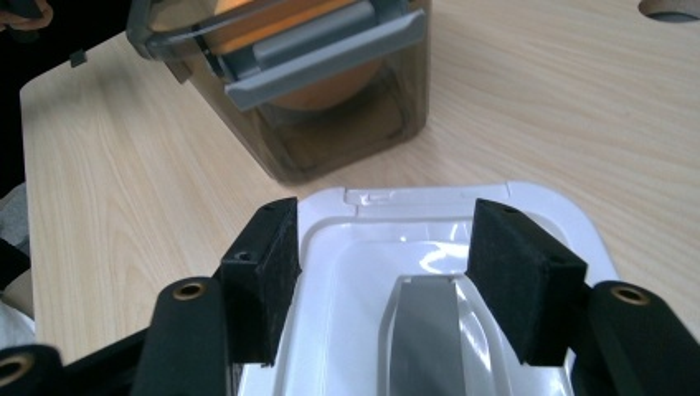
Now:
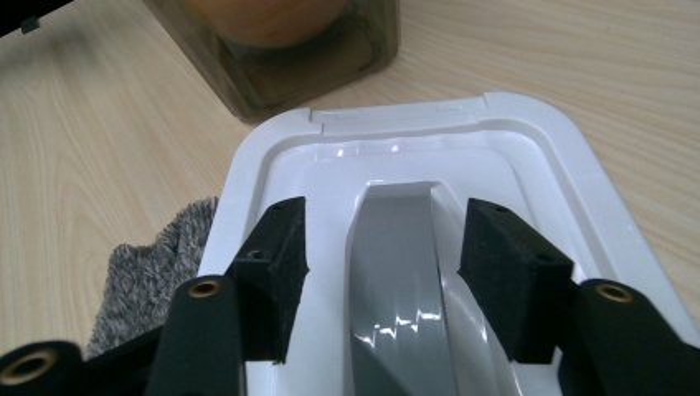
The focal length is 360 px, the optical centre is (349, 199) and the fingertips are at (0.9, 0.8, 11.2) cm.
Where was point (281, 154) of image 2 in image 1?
[319, 232]
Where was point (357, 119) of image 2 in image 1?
[388, 202]
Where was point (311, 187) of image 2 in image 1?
[346, 269]
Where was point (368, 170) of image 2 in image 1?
[399, 258]
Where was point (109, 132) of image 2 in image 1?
[154, 181]
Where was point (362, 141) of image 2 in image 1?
[393, 223]
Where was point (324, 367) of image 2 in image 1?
out of view
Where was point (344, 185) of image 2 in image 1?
[377, 272]
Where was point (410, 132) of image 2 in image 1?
[437, 218]
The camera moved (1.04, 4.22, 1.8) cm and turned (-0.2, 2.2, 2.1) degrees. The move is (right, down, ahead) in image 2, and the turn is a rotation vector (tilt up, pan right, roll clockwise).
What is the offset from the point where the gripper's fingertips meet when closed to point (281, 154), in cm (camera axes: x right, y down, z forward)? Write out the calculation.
Match in image 1: (319, 232)
Lens distortion: small
Corrected for the turn = (319, 232) rotated by (0.2, -2.2, -2.1) degrees = (306, 232)
Disparity in y = 232 - 154 = 78 px
Pixels from centre = 232 - 199 = 33 px
Depth = (focal length * move down - pixels from centre * move ahead) / disparity = (360 * 4.22 - 33 * 1.8) / 78 = (1519.2 - 59.4) / 78 = 1459.8 / 78 = 18.7 cm
Right of the camera = (x - centre x) * depth / focal length = (281 - 349) * 18.7 / 360 = -3.5 cm
Down from the camera = (y - centre y) * depth / focal length = (154 - 199) * 18.7 / 360 = -2.3 cm
From the fingertips = (right, down, depth) - fingertips = (-3.5, -2.3, 18.7) - (0.9, 0.8, 11.2) = (-4.4, -3.1, 7.5) cm
Would closing now pinch that exact spot? no
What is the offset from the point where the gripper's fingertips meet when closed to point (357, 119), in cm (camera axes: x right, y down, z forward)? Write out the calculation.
Match in image 1: (388, 202)
Lens distortion: small
Corrected for the turn = (388, 202) rotated by (0.2, -2.2, -2.1) degrees = (374, 200)
Disparity in y = 200 - 119 = 81 px
Pixels from centre = 200 - 199 = 1 px
Depth = (focal length * move down - pixels from centre * move ahead) / disparity = (360 * 4.22 - 1 * 1.8) / 81 = (1519.2 - 1.8) / 81 = 1517.4 / 81 = 18.7 cm
Right of the camera = (x - centre x) * depth / focal length = (357 - 349) * 18.7 / 360 = 0.4 cm
Down from the camera = (y - centre y) * depth / focal length = (119 - 199) * 18.7 / 360 = -4.2 cm
From the fingertips = (right, down, depth) - fingertips = (0.4, -4.2, 18.7) - (0.9, 0.8, 11.2) = (-0.5, -5.0, 7.5) cm
Would closing now pinch that exact spot? no
